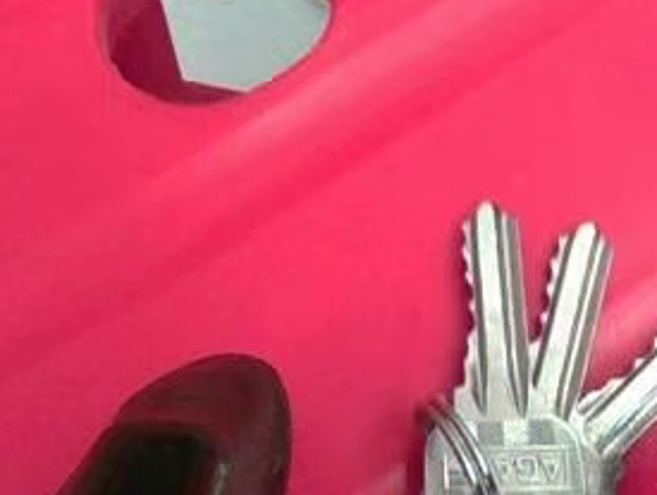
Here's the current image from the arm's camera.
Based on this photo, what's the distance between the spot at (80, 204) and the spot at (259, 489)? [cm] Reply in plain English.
The vector from the spot at (80, 204) to the spot at (259, 489) has a length of 5.2 cm.
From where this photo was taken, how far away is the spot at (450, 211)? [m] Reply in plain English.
From where the picture was taken, the spot at (450, 211) is about 0.118 m away.
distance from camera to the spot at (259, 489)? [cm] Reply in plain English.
From the lens, the spot at (259, 489) is about 8.2 cm away.
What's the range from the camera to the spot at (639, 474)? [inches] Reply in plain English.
The depth of the spot at (639, 474) is 4.2 in.
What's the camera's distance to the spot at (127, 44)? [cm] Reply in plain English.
The z-distance from the camera to the spot at (127, 44) is 13.1 cm.
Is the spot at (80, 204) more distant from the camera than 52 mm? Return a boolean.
true
